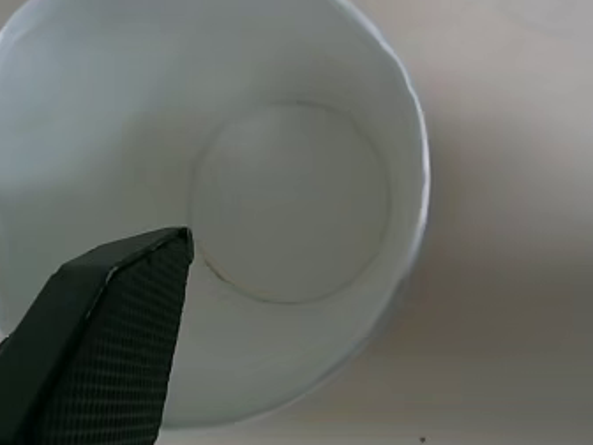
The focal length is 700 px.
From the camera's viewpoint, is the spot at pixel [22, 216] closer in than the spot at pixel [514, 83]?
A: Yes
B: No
A

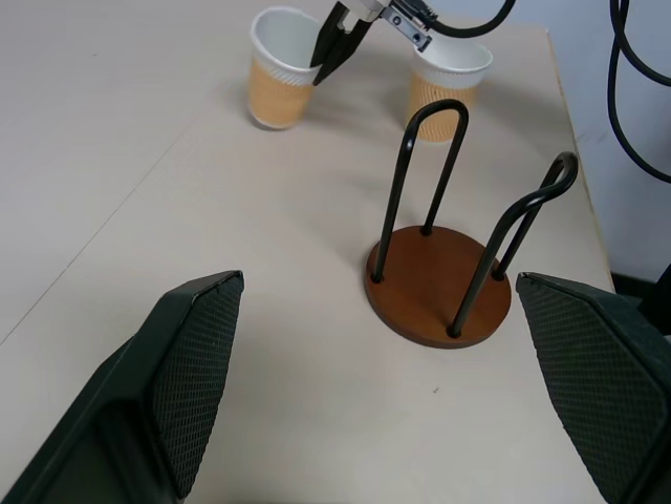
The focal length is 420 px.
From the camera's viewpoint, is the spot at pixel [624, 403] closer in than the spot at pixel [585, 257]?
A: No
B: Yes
B

